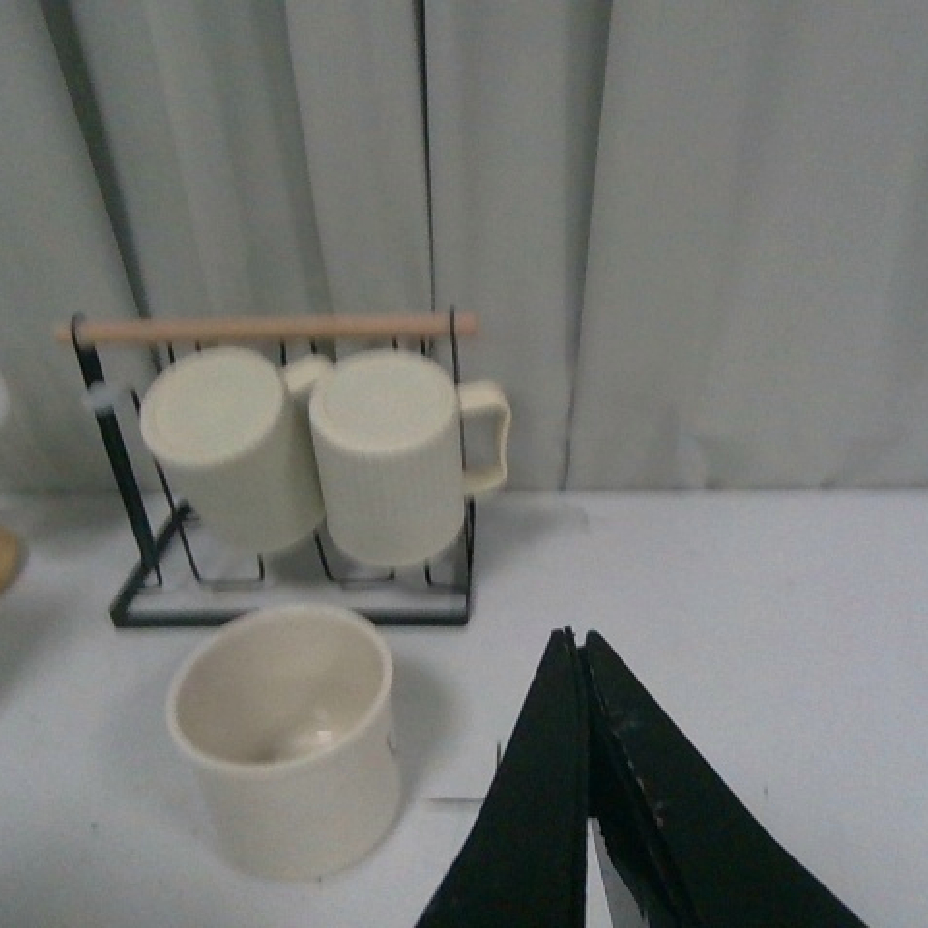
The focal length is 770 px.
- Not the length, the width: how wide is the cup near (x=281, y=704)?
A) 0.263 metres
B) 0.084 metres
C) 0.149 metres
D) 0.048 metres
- B) 0.084 metres
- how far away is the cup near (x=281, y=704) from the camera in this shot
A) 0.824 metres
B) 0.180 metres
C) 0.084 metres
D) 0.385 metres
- D) 0.385 metres
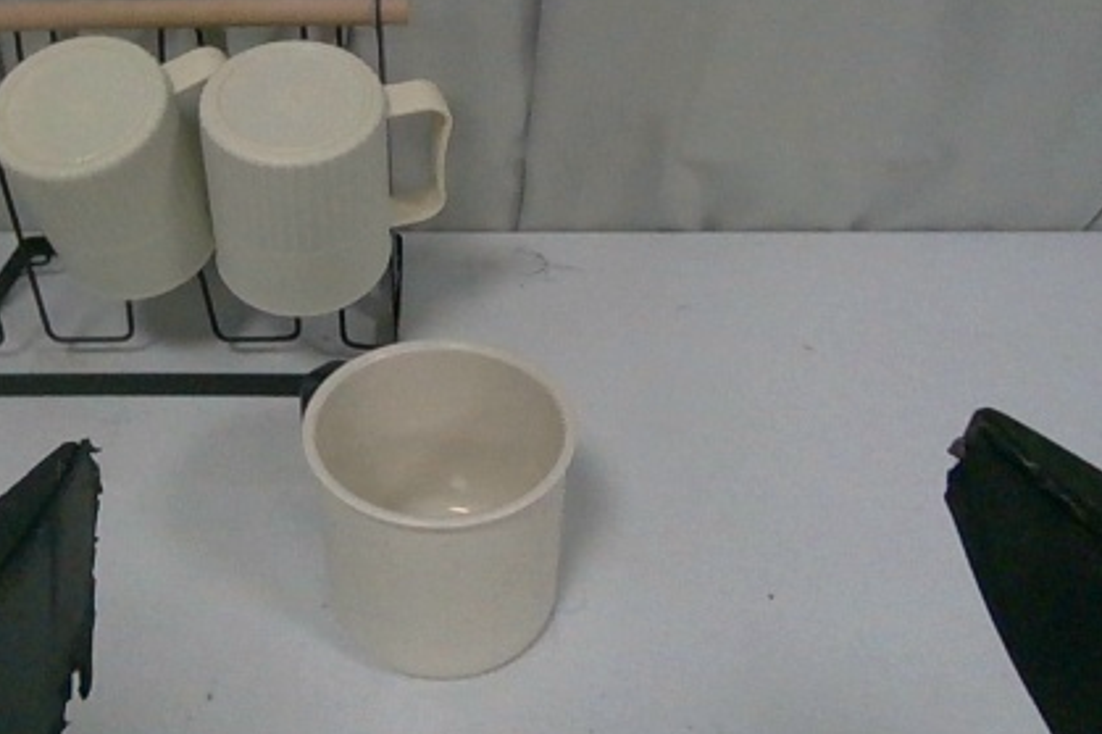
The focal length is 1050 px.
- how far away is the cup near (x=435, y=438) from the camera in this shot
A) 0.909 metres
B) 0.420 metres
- B) 0.420 metres
